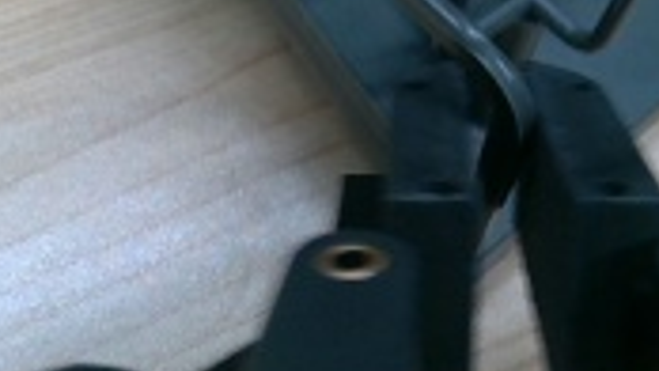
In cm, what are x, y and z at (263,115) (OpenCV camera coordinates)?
(-1.1, -1.3, 14.7)

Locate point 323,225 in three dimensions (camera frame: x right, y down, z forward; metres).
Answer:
(-0.001, 0.006, 0.140)

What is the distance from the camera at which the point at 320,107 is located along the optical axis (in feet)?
0.49

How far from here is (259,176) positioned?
0.468ft

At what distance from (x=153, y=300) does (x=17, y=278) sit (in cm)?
2.1

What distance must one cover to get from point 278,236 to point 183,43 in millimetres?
41

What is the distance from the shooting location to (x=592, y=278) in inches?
2.92

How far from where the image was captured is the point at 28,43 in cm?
15.1

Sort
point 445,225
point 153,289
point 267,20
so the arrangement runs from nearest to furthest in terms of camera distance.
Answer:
point 445,225 → point 153,289 → point 267,20

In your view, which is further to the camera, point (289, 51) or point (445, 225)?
point (289, 51)

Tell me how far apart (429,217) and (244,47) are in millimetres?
88

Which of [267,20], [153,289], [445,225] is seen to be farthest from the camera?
[267,20]

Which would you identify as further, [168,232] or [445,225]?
[168,232]

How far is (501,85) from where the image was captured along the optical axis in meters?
0.09

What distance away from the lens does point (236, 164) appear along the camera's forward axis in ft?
0.47

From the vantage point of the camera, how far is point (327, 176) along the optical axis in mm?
143

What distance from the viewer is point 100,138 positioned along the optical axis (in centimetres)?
14.4

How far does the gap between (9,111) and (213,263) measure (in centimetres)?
4.5

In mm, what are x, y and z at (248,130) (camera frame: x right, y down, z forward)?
(-14, -10, 146)

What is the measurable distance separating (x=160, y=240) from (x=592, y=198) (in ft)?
0.27

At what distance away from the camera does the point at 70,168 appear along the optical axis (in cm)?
14.2

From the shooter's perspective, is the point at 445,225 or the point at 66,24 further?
the point at 66,24
